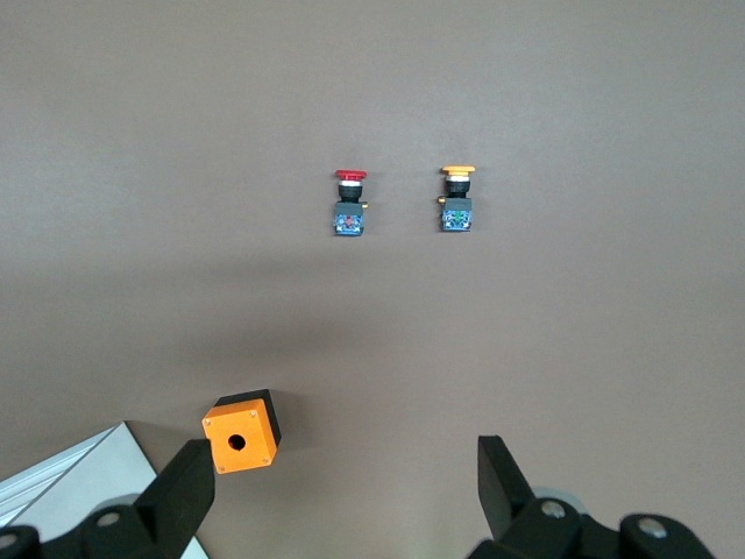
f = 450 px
What's the forward offset of the red cap from the fingertips along the tool axis, in cm? No need to be exact. Don't use digits. Answer: thirty-nine centimetres
Distance and direction, both horizontal and vertical, from the gripper's aim to the red cap, in cm? No need to be exact. Don't use digits. Answer: left by two centimetres and up by fourteen centimetres
